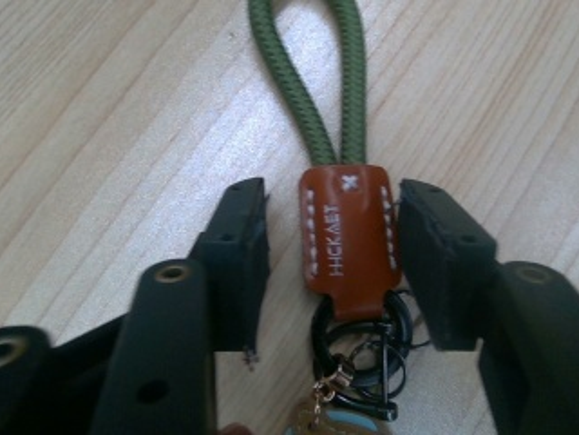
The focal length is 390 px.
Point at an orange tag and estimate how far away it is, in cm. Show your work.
Position in the image: (346, 194)
Edges: (345, 166), (356, 319)
Apparent size = √((356 − 345)² + (319 − 166)²) = 153 px
True size ≈ 4.0 cm
Distance = focal length × true size / apparent size = 390 × 4.0 / 153 = 10.2 cm
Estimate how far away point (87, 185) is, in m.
0.111
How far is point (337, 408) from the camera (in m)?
0.103
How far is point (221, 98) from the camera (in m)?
0.115
